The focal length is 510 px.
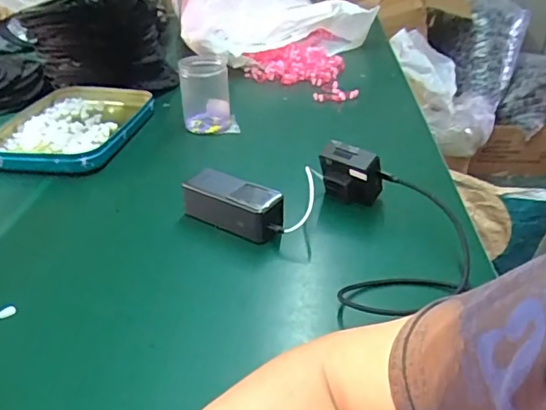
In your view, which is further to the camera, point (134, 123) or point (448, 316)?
point (134, 123)

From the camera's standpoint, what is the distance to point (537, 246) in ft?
3.213

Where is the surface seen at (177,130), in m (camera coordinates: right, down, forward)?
(-0.186, -0.143, 0.971)

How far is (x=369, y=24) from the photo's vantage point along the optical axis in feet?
5.157

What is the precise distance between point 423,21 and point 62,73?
6.544 ft

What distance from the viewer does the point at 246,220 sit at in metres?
0.634

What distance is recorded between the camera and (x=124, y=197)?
2.412ft

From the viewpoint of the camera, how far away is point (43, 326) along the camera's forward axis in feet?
1.722

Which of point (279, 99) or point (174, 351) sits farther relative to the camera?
point (279, 99)

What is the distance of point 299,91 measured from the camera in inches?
46.64

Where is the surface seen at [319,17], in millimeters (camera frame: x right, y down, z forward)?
(134, -546, 1468)

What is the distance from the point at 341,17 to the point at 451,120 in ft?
3.362

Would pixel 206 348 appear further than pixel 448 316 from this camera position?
Yes

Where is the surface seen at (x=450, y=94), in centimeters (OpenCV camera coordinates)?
(83.2, -51.7, 239.1)

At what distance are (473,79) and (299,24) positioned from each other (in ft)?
5.276

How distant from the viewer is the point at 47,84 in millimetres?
1117

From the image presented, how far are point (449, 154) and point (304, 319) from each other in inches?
76.84

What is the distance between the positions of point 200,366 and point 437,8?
8.719ft

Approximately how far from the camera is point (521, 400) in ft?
0.733

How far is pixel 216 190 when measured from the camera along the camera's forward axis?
2.142 ft

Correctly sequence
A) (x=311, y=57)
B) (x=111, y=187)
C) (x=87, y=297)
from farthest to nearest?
(x=311, y=57), (x=111, y=187), (x=87, y=297)

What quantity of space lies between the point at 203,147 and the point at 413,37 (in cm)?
169.1

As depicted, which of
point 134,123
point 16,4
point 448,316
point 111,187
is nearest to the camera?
point 448,316
